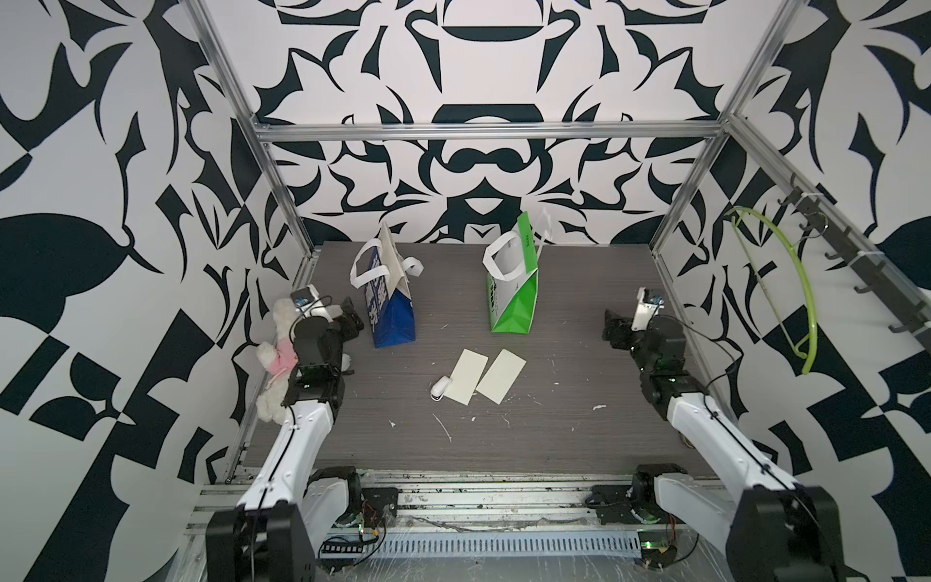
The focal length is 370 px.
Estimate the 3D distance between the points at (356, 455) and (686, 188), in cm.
114.2
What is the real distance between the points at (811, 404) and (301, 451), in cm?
91.5
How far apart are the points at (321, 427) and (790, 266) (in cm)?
89.4
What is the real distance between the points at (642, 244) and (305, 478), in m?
1.203
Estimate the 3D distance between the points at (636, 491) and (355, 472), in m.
0.529
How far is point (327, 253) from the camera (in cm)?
123.1
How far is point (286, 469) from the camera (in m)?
0.462
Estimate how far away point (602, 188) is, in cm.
111.3
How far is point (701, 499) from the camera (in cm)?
55.1
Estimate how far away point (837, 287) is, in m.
0.671
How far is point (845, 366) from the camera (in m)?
0.652
